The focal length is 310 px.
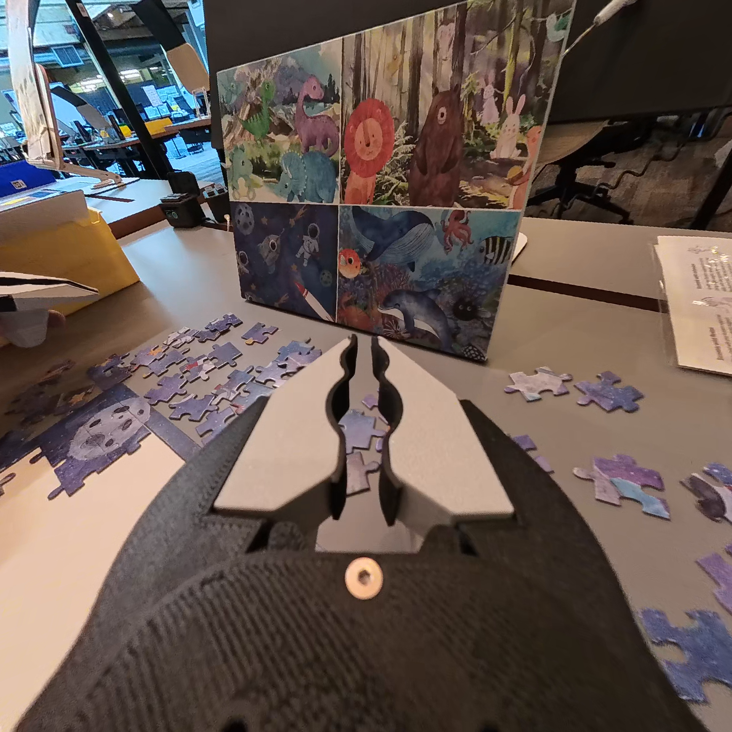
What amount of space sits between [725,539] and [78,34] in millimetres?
8335

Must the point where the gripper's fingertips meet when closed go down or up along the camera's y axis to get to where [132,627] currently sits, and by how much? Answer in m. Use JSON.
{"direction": "down", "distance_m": 0.055}

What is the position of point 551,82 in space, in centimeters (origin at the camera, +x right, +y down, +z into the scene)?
(10.5, -16.0, 17.4)

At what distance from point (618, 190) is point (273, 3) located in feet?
8.968

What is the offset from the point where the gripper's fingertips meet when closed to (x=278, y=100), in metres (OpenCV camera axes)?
(-0.077, -0.220, 0.118)

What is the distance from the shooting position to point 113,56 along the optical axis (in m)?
4.730

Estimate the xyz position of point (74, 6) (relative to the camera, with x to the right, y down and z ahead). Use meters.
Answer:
(-0.979, -1.205, 1.030)

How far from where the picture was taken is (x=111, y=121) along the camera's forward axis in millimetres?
3339

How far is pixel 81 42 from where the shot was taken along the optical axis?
479.2 centimetres

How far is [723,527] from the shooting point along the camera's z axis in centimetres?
15.1

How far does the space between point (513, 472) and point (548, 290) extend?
11.68 inches

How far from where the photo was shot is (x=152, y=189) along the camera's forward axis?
90.0cm

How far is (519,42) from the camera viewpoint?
0.576 ft

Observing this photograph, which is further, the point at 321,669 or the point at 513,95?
the point at 513,95

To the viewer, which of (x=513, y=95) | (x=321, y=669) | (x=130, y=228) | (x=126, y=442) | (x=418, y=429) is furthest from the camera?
(x=130, y=228)

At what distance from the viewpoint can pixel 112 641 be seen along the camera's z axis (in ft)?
0.151

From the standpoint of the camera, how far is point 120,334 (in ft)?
1.239

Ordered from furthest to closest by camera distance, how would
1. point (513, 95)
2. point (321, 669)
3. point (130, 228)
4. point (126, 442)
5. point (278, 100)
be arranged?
point (130, 228) → point (278, 100) → point (126, 442) → point (513, 95) → point (321, 669)

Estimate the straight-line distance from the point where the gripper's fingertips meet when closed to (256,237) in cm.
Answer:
25.5

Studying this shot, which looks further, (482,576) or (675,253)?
(675,253)

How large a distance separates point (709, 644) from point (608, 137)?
2085mm

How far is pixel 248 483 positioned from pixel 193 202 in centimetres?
74.4

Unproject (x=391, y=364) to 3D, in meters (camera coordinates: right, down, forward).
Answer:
(0.009, 0.000, 0.111)

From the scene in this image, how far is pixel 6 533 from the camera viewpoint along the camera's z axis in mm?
210

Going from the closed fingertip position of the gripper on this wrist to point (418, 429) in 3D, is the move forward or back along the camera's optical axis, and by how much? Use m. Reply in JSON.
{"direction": "back", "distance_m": 0.069}

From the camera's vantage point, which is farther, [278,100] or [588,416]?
[278,100]

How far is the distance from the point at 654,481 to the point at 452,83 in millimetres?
270
